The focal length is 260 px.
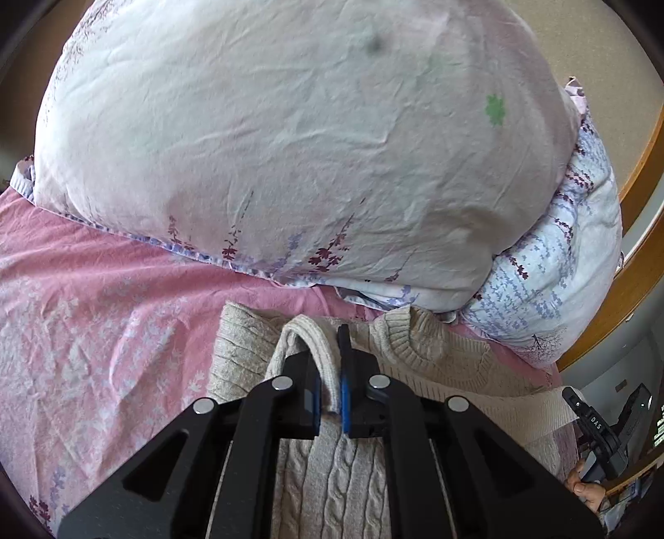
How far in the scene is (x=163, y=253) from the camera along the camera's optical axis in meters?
0.175

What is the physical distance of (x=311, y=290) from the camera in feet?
0.718

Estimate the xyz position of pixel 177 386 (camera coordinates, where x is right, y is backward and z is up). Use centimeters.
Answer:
(-9.5, -12.5, -7.1)

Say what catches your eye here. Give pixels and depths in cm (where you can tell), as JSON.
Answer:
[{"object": "beige cable-knit sweater", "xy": [440, 357]}, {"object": "large pale pink floral pillow", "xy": [291, 137], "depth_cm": 11.0}, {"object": "pink floral bedsheet", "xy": [91, 340]}]

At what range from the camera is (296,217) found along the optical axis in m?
0.143

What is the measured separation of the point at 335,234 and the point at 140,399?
0.161 m

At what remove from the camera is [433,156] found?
12.5 centimetres

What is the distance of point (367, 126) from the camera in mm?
111

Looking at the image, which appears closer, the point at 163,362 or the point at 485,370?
the point at 163,362

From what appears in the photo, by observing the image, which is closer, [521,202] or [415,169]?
[415,169]

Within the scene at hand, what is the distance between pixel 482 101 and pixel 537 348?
0.407 meters

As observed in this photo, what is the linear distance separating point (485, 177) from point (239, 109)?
0.508ft

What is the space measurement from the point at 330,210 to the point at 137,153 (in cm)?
11.8

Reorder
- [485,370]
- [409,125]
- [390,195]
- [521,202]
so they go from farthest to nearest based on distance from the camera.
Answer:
[485,370] > [521,202] > [390,195] > [409,125]

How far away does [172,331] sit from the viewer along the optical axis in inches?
5.70

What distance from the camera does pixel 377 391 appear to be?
0.242 feet

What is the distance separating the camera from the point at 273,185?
126 mm

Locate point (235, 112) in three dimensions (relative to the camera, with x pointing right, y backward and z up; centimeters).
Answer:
(-4.5, -9.8, 7.5)
